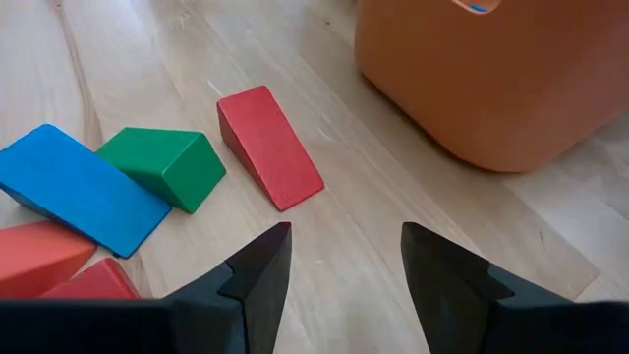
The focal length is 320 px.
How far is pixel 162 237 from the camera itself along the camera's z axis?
0.462 ft

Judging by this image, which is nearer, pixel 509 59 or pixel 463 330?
pixel 463 330

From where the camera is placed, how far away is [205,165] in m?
0.153

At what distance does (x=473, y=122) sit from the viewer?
162mm

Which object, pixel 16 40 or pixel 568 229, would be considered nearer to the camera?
pixel 568 229

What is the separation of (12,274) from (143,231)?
0.043m

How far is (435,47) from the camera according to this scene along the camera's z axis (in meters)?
0.158

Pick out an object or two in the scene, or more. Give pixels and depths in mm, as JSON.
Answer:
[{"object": "red wedge", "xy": [267, 147], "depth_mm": 162}]

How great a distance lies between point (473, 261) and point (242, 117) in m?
0.125

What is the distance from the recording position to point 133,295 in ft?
0.365

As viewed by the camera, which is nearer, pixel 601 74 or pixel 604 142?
pixel 601 74

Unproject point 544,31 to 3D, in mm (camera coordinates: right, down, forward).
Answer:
(84, -54, 117)

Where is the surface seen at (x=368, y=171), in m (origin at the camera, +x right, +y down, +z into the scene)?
(0.028, -0.004, 0.178)

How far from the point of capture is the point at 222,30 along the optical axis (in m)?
0.251

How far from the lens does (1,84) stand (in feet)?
0.615

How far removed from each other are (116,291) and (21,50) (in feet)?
0.668

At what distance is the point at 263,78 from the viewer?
0.719ft

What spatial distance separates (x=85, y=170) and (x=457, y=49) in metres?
0.175
